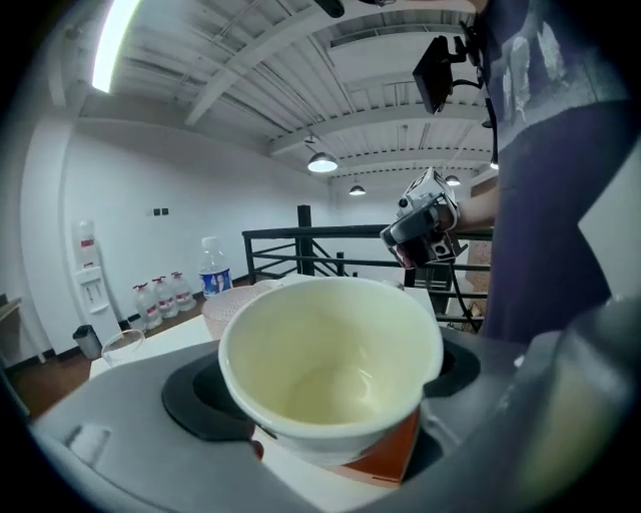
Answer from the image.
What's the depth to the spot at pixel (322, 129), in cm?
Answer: 235.7 centimeters.
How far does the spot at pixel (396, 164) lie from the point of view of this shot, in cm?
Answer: 427.7 centimeters.
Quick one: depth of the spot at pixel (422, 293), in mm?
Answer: 455 millimeters.
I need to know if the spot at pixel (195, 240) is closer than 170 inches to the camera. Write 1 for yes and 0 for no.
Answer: 1
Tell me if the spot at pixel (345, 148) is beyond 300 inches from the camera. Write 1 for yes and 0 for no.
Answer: 0
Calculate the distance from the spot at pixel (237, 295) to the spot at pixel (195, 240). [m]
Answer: 2.554 meters.
